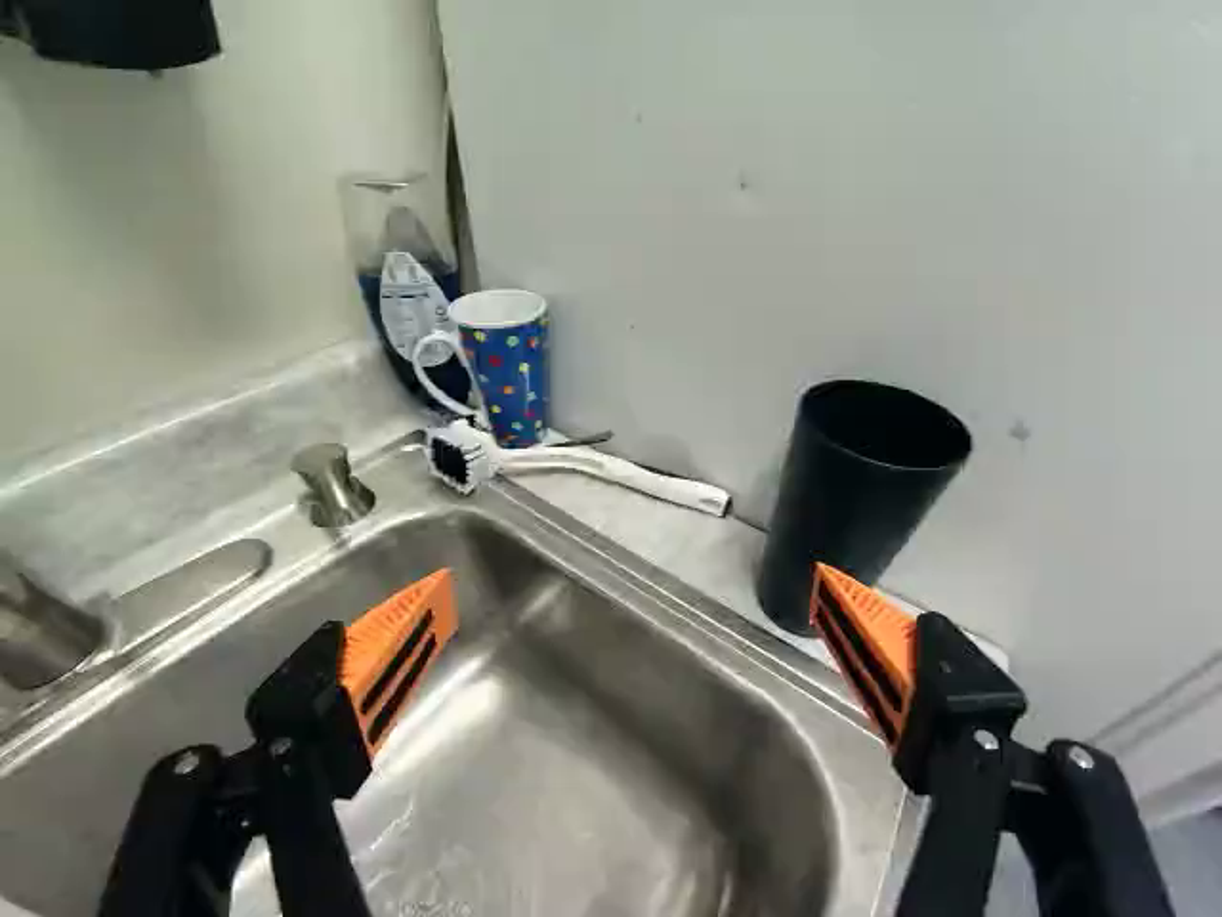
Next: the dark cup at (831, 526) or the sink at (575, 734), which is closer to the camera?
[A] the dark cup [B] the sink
[A] the dark cup
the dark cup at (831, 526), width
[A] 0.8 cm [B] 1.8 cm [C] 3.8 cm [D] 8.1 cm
[D] 8.1 cm
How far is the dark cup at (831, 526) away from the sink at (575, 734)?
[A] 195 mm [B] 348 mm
[B] 348 mm
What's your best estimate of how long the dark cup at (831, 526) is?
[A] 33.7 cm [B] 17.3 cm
[B] 17.3 cm
